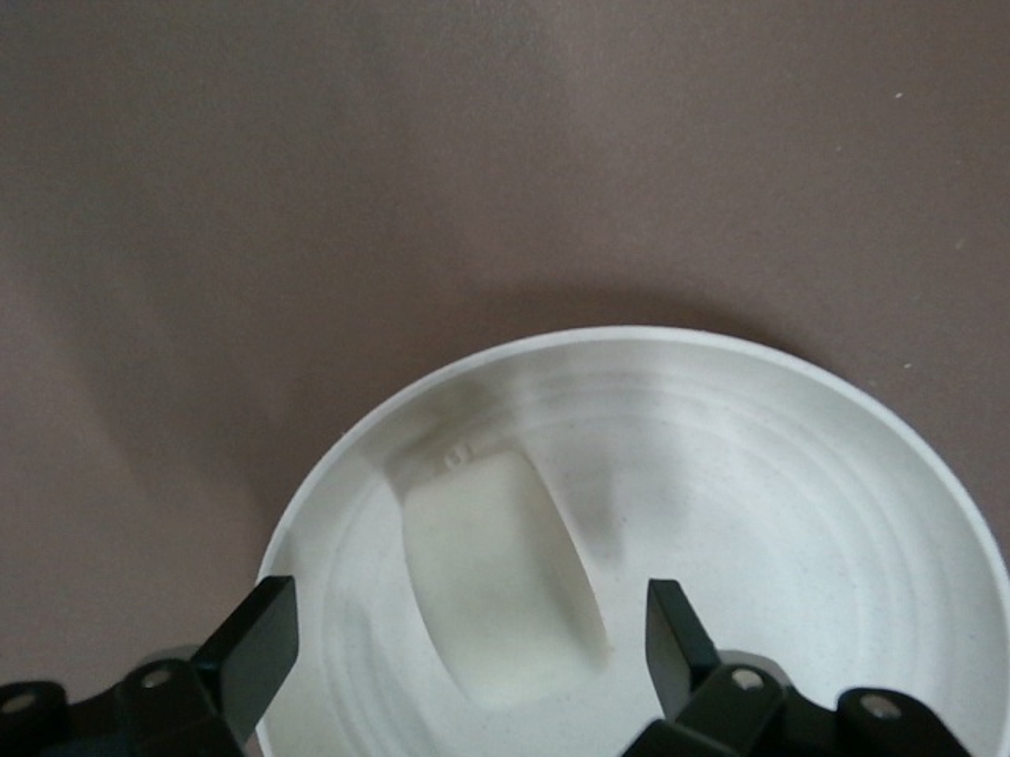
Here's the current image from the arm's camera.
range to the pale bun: 15 cm
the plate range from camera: 16 cm
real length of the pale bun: 6 cm
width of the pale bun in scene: 4 cm
